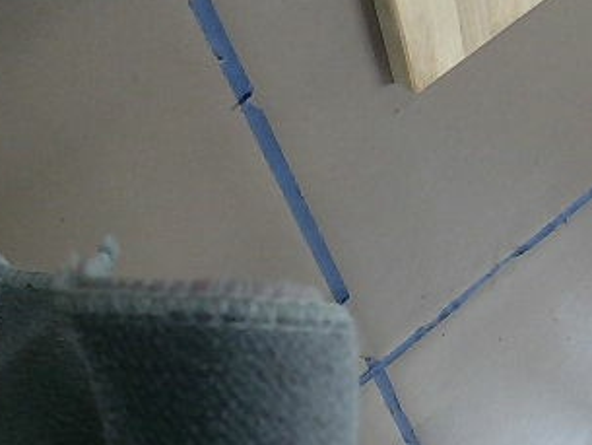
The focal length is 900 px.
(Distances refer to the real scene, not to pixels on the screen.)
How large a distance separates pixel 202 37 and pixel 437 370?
367 mm

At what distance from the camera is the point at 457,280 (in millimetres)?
636

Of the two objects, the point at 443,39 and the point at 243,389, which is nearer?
the point at 243,389

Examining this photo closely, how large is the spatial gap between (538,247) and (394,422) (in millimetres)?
168

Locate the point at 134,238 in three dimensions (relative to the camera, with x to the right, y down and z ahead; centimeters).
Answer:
(-8.1, 0.8, 44.7)

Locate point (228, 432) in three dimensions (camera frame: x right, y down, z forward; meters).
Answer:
(-0.009, 0.026, 0.112)

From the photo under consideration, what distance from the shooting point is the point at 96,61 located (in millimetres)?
384

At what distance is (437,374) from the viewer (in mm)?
688

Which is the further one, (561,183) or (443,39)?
(561,183)

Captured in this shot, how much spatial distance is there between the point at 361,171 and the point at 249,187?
77 mm

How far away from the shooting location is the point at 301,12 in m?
0.436

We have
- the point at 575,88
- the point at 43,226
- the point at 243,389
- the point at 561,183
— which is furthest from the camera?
the point at 561,183

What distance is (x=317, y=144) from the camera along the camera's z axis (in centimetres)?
48.7

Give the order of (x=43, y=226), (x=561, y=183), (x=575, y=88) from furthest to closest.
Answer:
(x=561, y=183)
(x=575, y=88)
(x=43, y=226)

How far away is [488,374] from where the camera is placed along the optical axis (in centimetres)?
73.4

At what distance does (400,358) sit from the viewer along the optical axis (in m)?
0.648

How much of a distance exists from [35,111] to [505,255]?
38.5 cm

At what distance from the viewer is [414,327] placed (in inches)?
25.04

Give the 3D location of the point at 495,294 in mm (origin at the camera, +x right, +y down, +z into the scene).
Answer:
(146, 53, 674)

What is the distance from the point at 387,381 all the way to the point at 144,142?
310 mm

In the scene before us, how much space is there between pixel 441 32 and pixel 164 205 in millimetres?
168

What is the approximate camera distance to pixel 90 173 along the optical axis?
411 mm
